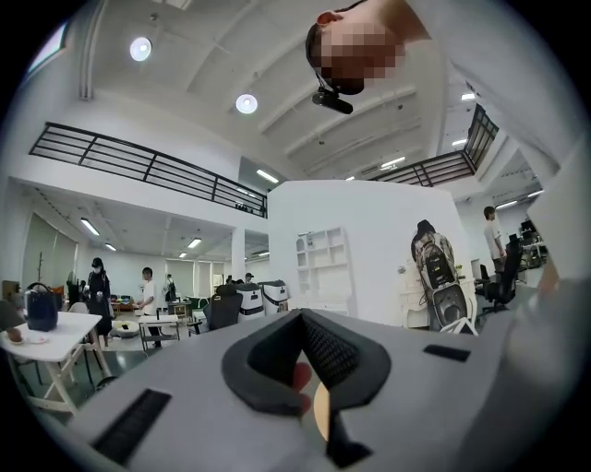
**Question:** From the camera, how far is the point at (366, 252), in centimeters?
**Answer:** about 211.3 centimeters

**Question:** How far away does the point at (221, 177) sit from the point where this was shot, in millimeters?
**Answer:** about 3031 millimeters

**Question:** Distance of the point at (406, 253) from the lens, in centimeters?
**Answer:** about 175.4 centimeters

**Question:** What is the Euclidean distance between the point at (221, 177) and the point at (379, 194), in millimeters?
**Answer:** about 3460 millimeters

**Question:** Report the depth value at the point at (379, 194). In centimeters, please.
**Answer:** about 213.0 centimeters

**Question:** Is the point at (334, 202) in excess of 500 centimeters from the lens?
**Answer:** no

